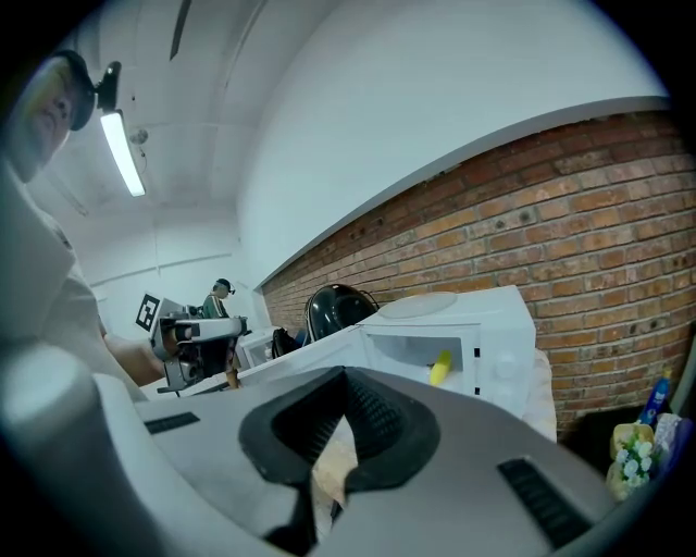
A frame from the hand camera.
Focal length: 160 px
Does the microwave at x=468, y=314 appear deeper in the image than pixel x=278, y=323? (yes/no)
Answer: no
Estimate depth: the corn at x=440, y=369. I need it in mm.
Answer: approx. 417 millimetres
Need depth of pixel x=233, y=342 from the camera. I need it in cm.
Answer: approx. 22.5 centimetres
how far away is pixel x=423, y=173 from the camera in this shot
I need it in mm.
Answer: approx. 446 millimetres
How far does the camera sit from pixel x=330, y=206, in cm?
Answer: approx. 73.8 centimetres
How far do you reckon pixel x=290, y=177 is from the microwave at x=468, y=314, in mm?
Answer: approx. 1179 millimetres
